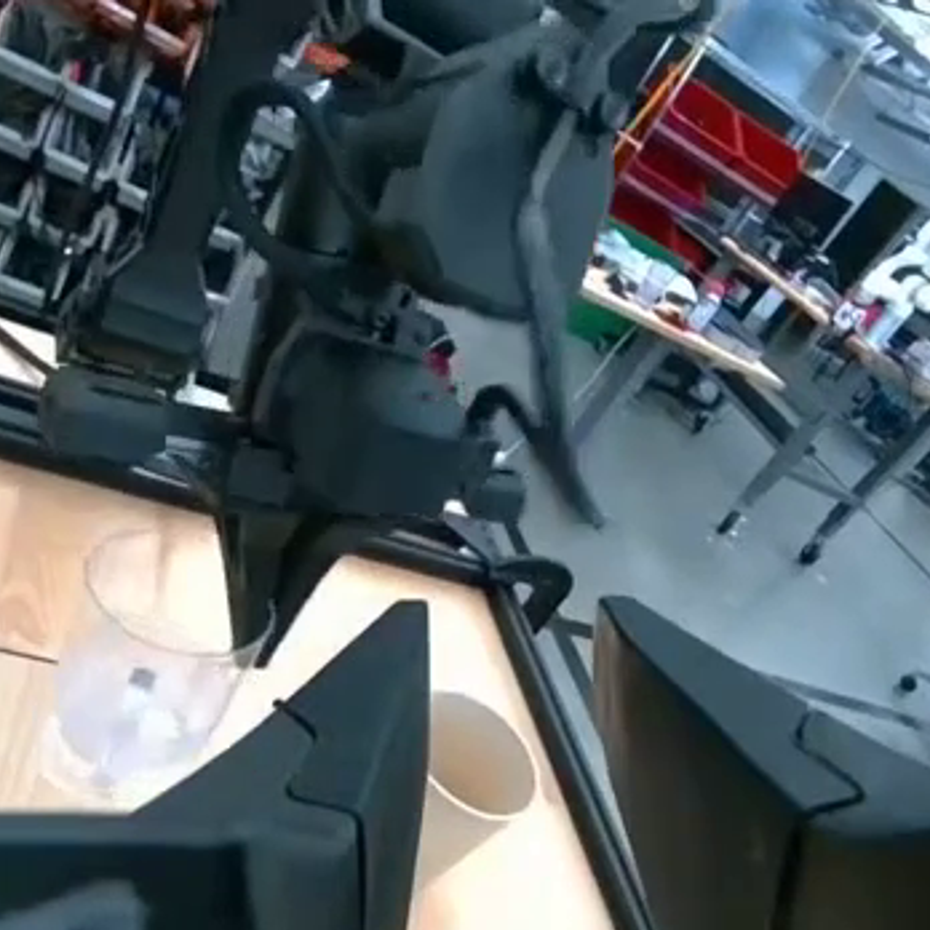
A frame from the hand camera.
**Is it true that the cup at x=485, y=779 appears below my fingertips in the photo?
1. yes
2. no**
1

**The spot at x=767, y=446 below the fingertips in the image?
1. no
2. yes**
1

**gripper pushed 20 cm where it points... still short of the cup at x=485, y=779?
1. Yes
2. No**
1

